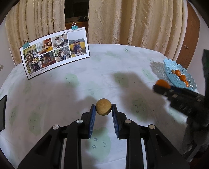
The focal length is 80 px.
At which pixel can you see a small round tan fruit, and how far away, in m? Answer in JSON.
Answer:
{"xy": [103, 106], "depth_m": 0.111}

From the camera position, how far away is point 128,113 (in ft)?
0.540

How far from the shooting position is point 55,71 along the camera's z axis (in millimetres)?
260

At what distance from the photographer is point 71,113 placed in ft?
0.513

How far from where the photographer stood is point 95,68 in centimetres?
27.5

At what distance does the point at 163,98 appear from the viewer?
7.58 inches

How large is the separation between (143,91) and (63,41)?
33.3cm

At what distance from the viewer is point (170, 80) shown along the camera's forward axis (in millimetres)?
249

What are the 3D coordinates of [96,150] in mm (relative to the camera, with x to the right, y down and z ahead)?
(-13, 115, 108)

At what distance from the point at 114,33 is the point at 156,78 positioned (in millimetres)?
449

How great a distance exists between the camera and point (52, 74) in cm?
24.6

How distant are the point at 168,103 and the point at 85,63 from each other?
0.326m

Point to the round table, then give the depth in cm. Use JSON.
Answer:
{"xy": [117, 62], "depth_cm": 31.3}

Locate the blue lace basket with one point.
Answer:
(168, 65)

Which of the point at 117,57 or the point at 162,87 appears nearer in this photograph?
the point at 162,87

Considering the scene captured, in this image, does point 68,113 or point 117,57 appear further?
point 117,57

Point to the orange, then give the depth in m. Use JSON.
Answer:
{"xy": [162, 83], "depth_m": 0.139}

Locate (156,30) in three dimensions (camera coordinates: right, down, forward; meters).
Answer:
(0.559, -0.586, 0.546)

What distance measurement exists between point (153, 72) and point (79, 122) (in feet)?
1.088

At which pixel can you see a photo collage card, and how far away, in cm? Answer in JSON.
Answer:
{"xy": [55, 51], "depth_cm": 24.8}

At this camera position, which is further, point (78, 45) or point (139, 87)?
point (78, 45)

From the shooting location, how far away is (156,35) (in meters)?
0.585
